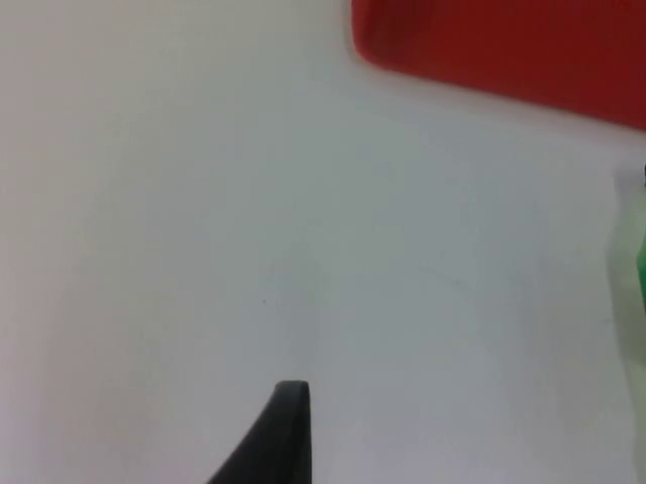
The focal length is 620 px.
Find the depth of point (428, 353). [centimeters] About 42.6 cm.
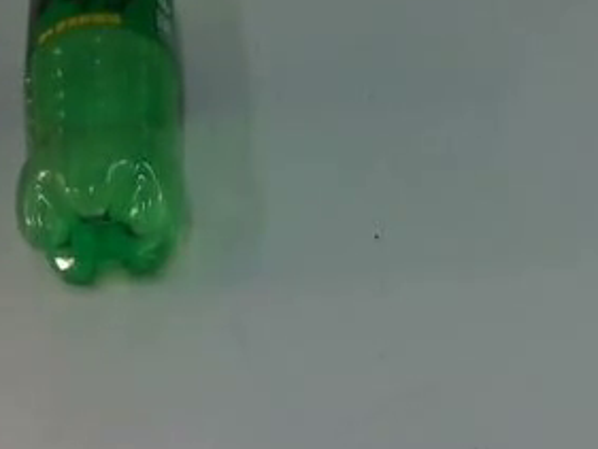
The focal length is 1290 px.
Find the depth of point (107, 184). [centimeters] About 49.9 cm.
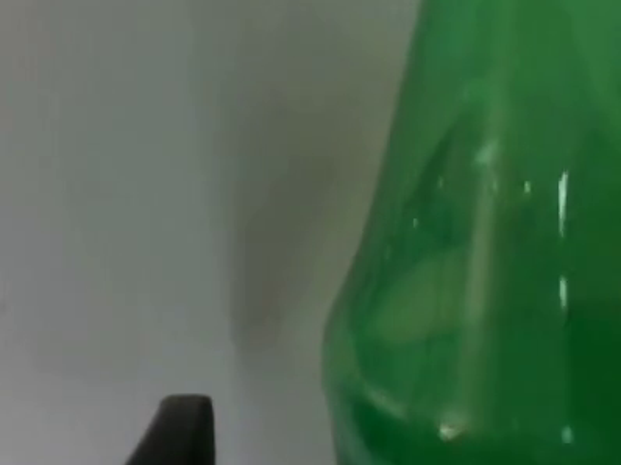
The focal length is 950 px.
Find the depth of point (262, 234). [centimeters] About 14.4 cm.
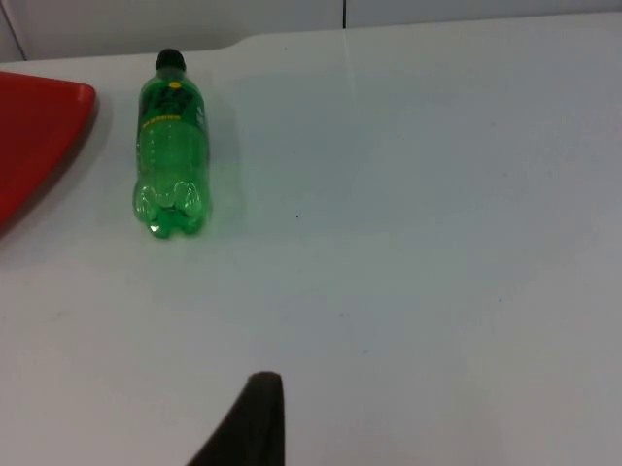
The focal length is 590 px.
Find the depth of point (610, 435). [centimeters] About 38.9 cm.
